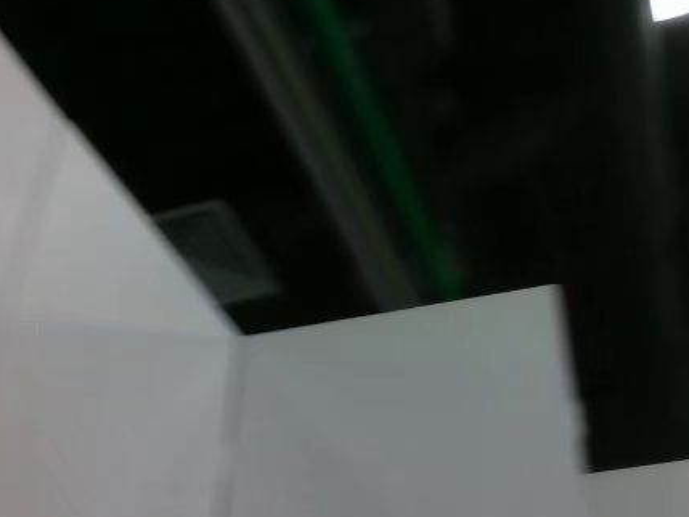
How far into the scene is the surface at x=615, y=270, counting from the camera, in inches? 156.8 in
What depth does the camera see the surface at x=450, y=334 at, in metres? 1.234 m
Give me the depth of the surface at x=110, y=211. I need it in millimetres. 1060 mm
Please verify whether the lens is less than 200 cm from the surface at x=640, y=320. no
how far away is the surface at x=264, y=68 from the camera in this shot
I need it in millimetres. 3050 mm
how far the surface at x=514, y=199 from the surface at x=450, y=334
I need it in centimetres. 258.8 cm
